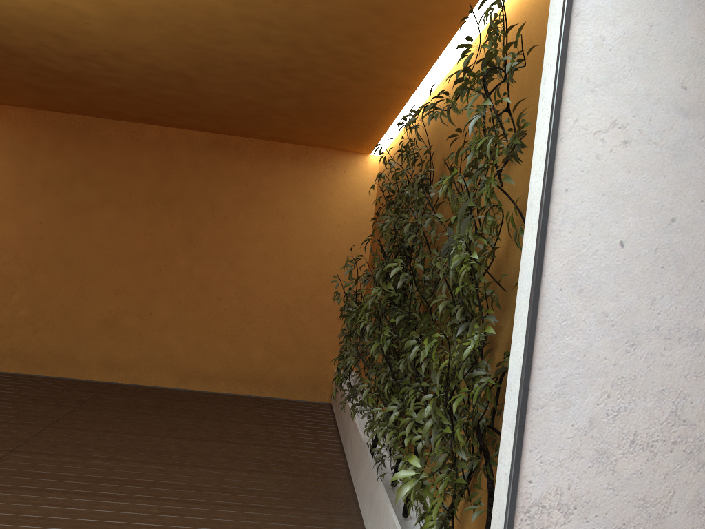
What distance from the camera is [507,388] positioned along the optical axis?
5.62 ft

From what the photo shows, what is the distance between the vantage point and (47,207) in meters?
6.95

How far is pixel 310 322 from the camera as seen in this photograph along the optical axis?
724cm

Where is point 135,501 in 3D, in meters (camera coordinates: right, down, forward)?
(-1.35, 1.47, 3.81)

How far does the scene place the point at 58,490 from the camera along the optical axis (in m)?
3.83

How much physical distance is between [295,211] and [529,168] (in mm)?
4995

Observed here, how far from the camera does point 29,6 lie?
3.81m

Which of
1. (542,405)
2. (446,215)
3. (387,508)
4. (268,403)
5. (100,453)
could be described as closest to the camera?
(542,405)

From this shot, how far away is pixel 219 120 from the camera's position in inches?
253

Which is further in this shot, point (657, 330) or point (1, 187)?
point (1, 187)

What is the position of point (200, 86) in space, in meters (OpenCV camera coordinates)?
(-1.30, -1.51, 5.19)

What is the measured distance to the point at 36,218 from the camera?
22.8ft

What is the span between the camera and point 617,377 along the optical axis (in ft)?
5.33

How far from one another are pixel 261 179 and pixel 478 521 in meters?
5.32

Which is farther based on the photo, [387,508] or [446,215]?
[446,215]

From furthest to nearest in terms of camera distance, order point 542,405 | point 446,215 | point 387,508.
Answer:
1. point 446,215
2. point 387,508
3. point 542,405

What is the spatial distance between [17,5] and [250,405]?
4.34 meters

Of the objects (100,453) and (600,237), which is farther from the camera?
(100,453)

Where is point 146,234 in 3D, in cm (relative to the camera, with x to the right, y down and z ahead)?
(-238, -35, 706)

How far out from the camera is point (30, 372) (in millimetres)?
6938

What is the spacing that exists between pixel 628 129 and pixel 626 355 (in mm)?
601

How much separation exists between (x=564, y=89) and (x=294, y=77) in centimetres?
333

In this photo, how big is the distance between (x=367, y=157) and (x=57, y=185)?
11.8 feet
